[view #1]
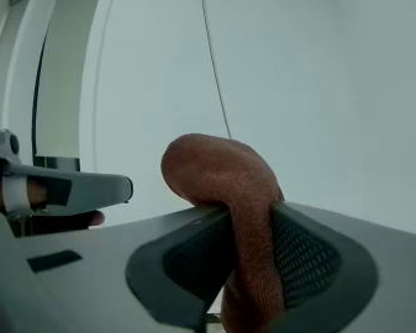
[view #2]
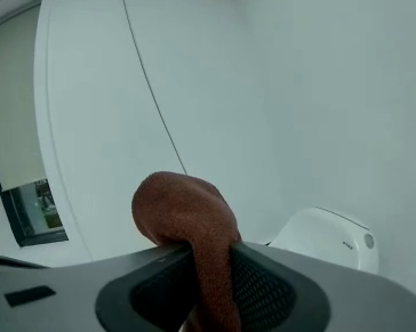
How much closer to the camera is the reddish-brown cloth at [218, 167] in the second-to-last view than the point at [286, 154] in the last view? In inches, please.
38.7 inches
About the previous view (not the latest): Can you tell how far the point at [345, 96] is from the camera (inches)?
around 29.9 inches
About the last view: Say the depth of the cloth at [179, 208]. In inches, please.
around 3.9 inches
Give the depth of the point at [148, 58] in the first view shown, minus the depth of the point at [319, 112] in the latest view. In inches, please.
5.8 inches
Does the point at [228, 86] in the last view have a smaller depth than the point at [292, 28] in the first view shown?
no
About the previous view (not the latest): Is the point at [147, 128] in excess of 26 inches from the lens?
yes
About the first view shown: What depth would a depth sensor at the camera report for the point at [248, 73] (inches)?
around 32.5 inches
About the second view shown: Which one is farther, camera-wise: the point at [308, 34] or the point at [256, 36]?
the point at [256, 36]
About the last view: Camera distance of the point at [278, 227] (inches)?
around 49.8 inches
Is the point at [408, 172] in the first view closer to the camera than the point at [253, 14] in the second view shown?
yes
